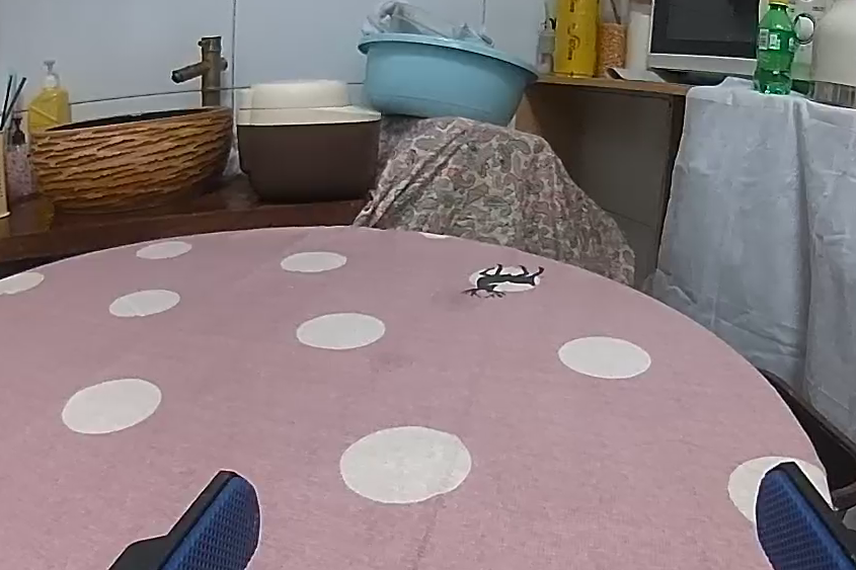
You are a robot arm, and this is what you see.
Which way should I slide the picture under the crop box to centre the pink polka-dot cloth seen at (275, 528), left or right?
right
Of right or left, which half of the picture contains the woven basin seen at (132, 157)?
left
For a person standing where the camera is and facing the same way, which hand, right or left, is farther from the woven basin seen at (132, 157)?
right
